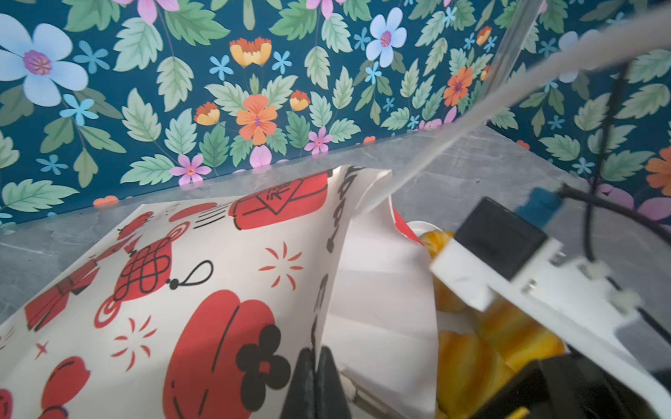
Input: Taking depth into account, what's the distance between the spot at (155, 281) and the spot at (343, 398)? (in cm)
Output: 11.9 centimetres.
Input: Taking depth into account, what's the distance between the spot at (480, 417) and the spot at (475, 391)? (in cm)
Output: 9.5 centimetres.
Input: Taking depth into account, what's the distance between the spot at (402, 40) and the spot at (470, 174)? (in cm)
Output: 27.0 centimetres.
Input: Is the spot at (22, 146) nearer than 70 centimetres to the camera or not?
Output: Yep.
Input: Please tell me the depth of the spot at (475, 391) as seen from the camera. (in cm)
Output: 23.6 centimetres.
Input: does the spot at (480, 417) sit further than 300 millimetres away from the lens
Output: Nope.
